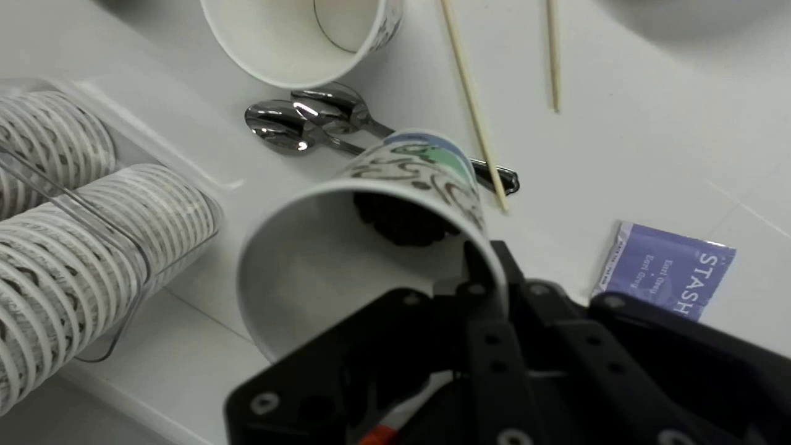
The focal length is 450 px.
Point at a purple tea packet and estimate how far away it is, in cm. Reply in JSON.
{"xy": [665, 267], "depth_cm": 31.8}
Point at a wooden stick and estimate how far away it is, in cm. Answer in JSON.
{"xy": [482, 131], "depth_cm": 31.0}
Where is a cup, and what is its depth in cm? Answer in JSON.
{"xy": [358, 240], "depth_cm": 22.8}
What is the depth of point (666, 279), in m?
0.321
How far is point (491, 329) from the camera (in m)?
0.101
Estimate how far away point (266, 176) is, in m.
0.359
